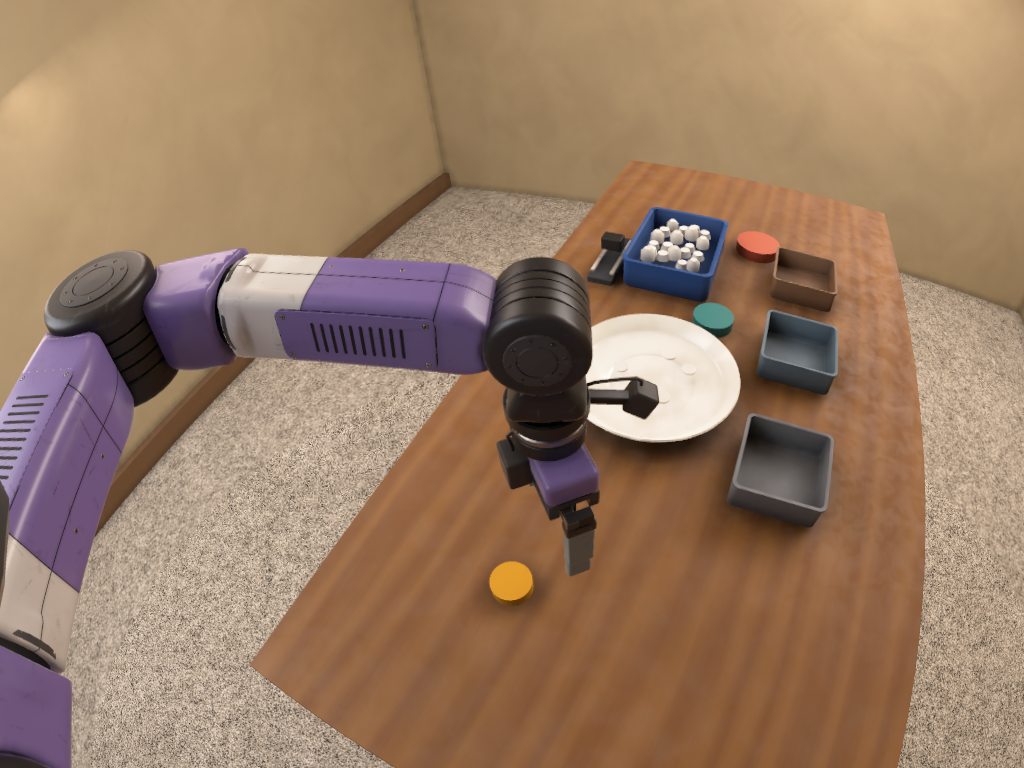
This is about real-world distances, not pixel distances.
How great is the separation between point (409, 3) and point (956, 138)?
111.58 inches

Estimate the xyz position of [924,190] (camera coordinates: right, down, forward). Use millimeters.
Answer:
(1934, -907, 1830)

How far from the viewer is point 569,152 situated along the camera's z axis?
2668mm

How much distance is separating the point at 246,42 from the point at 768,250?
2053mm

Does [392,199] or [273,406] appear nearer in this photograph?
[273,406]

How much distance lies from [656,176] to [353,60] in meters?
1.798

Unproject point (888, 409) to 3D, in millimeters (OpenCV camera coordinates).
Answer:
(581, 39, 671)

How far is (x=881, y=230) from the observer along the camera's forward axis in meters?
1.030

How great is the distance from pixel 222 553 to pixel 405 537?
1.245m

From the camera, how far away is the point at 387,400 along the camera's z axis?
6.258 feet

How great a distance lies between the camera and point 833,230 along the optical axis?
1.036 meters

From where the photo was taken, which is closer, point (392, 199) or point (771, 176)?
point (771, 176)

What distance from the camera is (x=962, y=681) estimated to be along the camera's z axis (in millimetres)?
907

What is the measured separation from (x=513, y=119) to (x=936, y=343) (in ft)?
7.939

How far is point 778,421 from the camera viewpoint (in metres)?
0.633

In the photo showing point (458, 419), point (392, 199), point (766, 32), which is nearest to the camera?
point (458, 419)

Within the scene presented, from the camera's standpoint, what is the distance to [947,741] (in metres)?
0.810

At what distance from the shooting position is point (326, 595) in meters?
0.579

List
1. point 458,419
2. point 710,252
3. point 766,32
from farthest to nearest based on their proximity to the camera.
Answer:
1. point 766,32
2. point 710,252
3. point 458,419

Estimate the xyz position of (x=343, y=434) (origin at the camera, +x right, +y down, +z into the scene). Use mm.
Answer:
(-600, 180, 1812)

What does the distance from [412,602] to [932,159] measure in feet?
8.719

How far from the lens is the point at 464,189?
313.9 centimetres

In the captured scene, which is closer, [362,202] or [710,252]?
[710,252]
